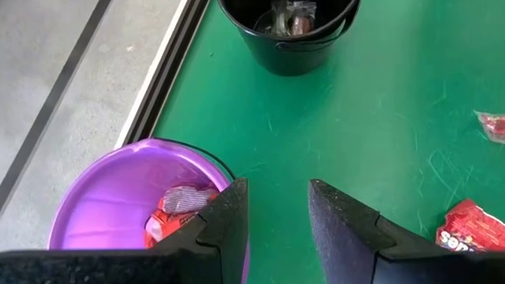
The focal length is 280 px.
Q: What's the remaining forward stroke to the red packet @ (472, 231)?
A: 14.7 cm
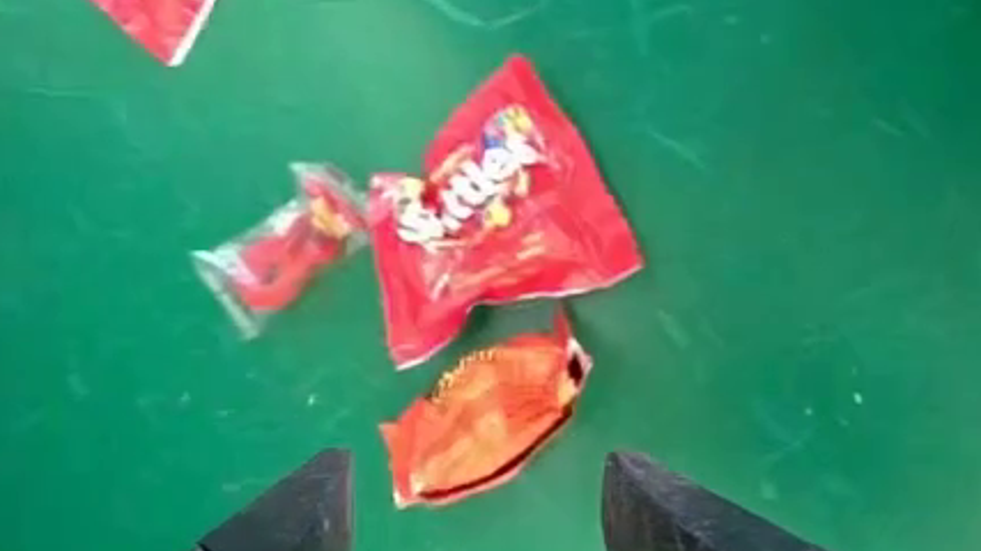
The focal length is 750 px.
Q: What's the remaining forward stroke to the crinkled orange wrapper @ (472, 430)?
A: 11.0 cm
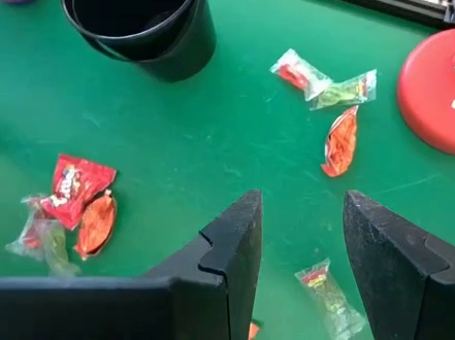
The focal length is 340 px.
Q: What's the remaining forward stroke to the red candy packet @ (82, 176)?
A: 25.9 cm
